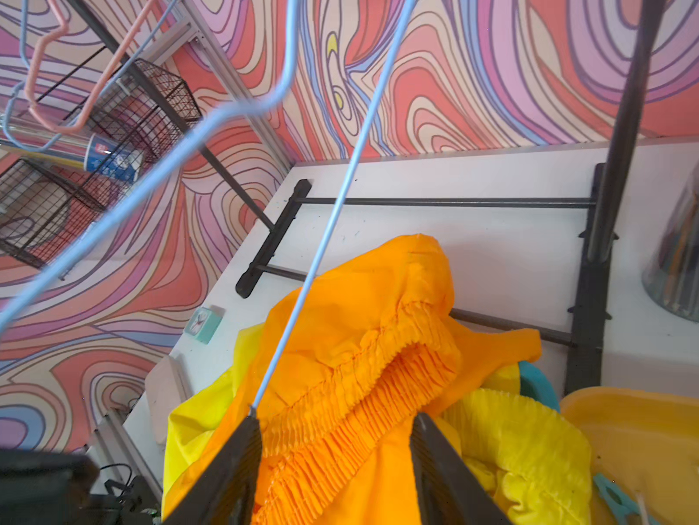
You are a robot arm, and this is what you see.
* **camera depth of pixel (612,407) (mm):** 267
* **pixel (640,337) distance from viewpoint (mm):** 318
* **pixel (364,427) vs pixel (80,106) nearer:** pixel (364,427)
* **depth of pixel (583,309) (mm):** 335
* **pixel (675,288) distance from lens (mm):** 298
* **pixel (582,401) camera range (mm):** 264
